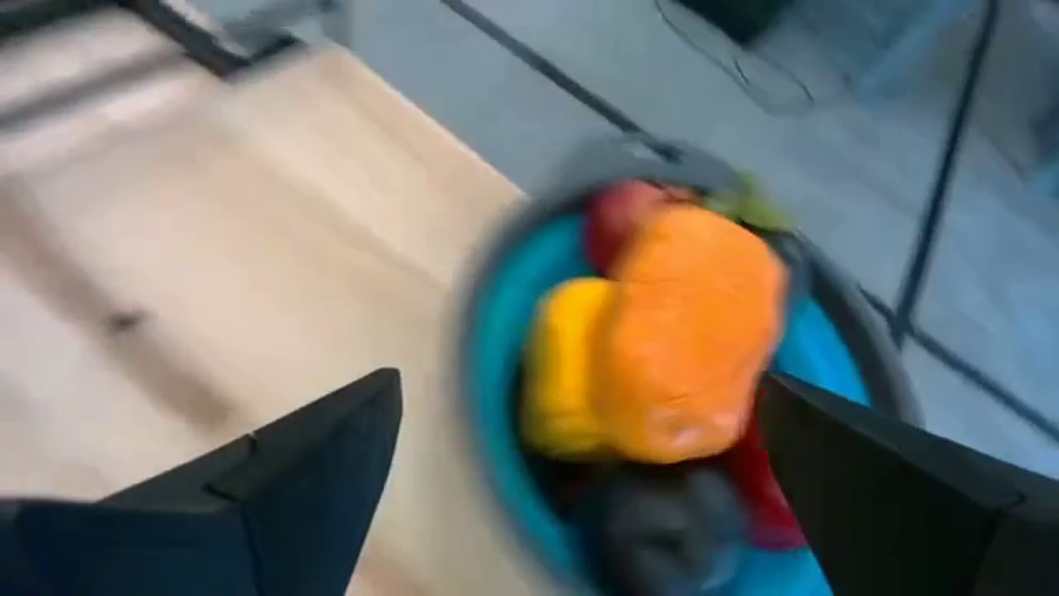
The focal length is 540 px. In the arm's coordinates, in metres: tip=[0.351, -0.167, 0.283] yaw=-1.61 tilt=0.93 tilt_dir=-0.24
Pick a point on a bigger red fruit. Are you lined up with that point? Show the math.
Bigger red fruit: at (622, 204)
Where the gripper would land if lowered straight down: (505, 474)
Gap right in the image ≈ 0.047 m
Gap up in the image ≈ 0.113 m
Image right, in the arm's axes = (cos(yaw), sin(yaw)) = (cos(-1.61), sin(-1.61)) = (-0.039, -0.999)
Image up, in the arm's axes = (-sin(yaw), cos(yaw)) = (0.999, -0.039)
Move = gap right · image right + gap up · image up = 0.047 · (-0.039, -0.999) + 0.113 · (0.999, -0.039) = (0.111, -0.051) m
Goal = tip + move = (0.351, -0.167) + (0.111, -0.051) = (0.462, -0.218) m
Length of the move = √(0.111² + (-0.051)²) = 0.122 m
Lined up (within 0.02 m)? 0.122 ≥ 0.02, so no
